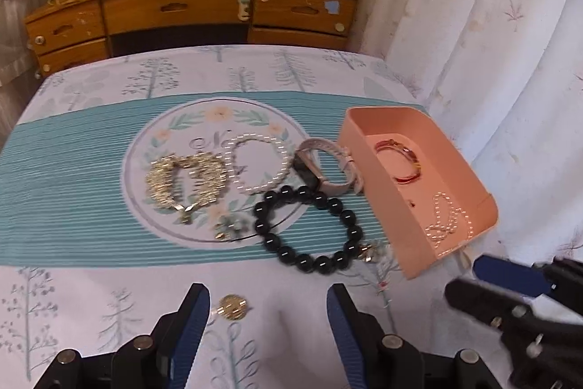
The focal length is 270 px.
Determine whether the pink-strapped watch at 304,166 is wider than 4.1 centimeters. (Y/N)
Y
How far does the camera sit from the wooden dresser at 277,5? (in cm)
68.3 centimeters
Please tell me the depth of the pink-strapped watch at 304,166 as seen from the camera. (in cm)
24.8 centimeters
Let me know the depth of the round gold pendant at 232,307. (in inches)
7.5 inches
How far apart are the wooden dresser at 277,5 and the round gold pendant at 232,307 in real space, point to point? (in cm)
88.2 centimeters
